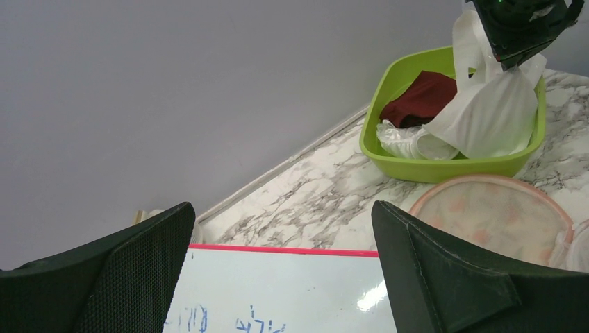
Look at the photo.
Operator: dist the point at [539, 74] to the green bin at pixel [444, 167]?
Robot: roughly 204 mm
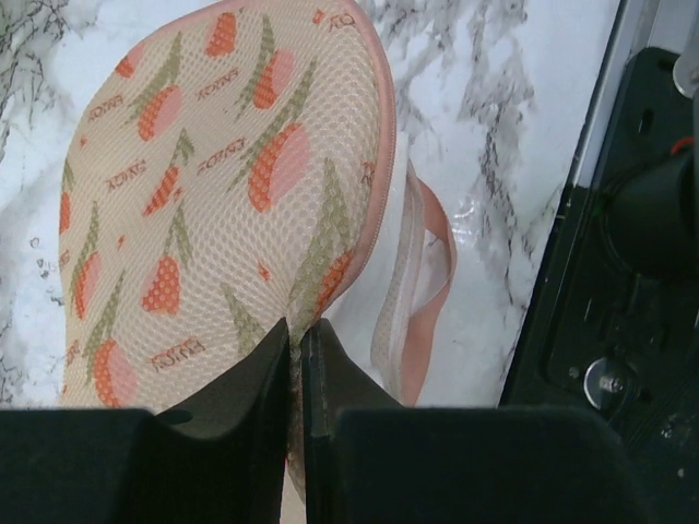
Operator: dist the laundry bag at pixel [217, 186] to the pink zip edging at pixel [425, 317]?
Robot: roughly 147 mm
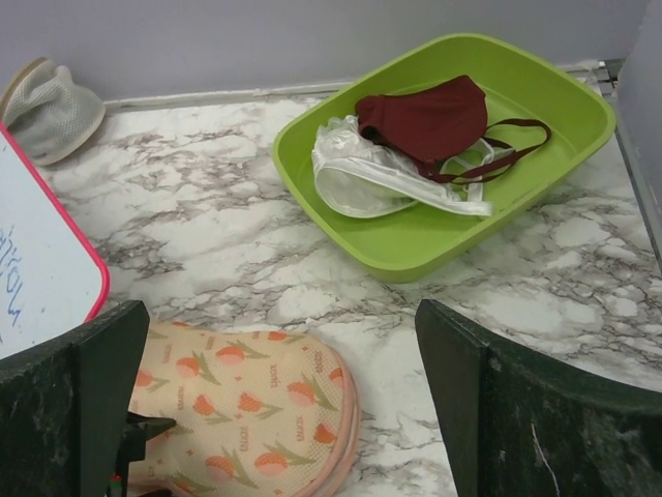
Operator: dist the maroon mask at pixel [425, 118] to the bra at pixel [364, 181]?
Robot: roughly 134 mm
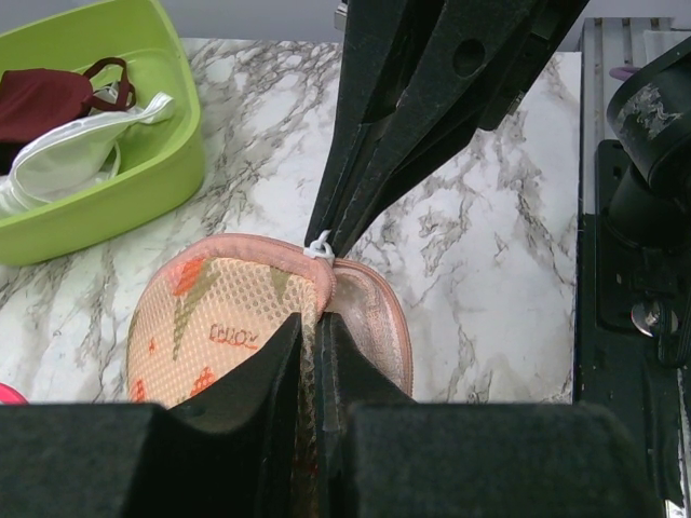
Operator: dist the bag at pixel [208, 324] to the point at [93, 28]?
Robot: roughly 605 mm
